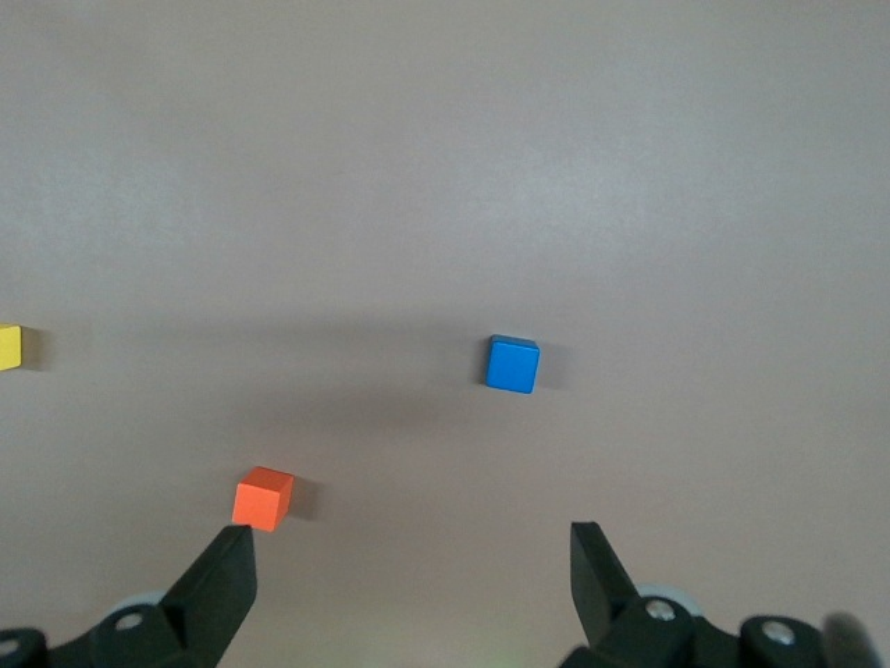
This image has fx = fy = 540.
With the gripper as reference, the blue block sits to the right.
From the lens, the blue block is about 56.2 cm away.
